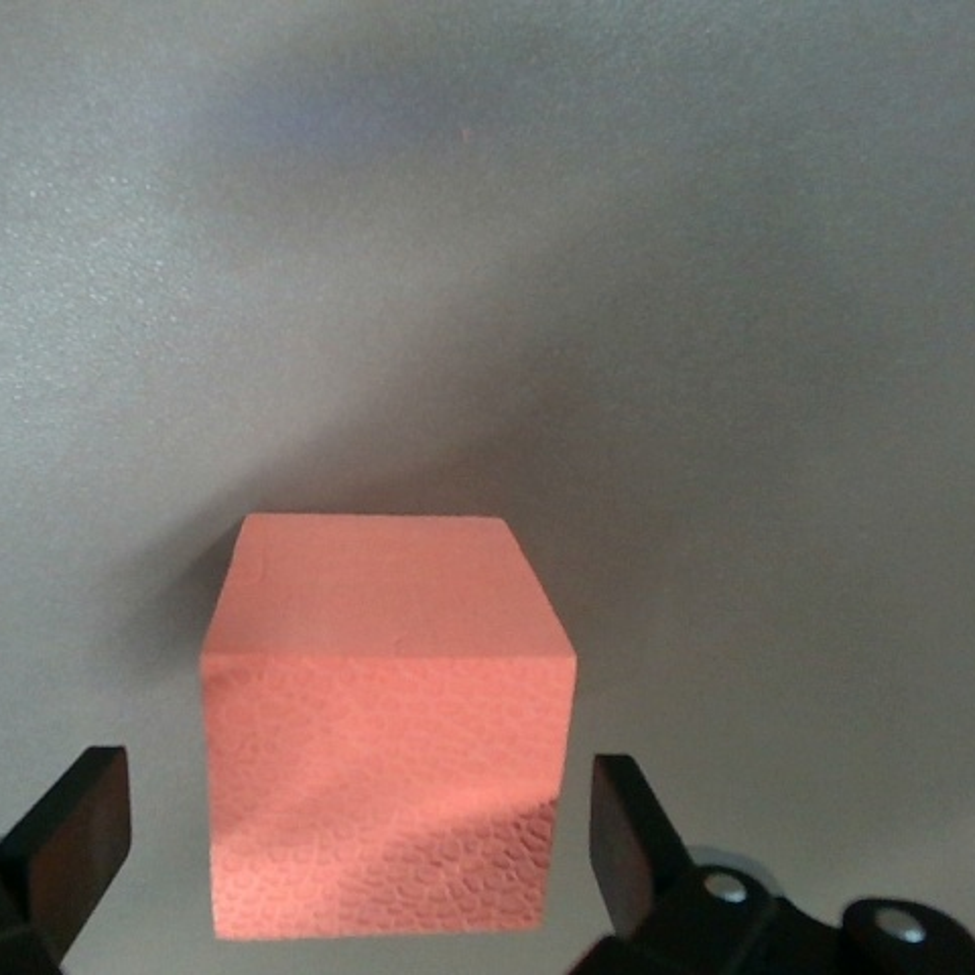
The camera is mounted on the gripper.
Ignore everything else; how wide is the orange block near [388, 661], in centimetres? approximately 5.6 cm
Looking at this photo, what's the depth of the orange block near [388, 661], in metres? approximately 0.119 m
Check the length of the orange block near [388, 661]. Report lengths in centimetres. approximately 8.0 cm
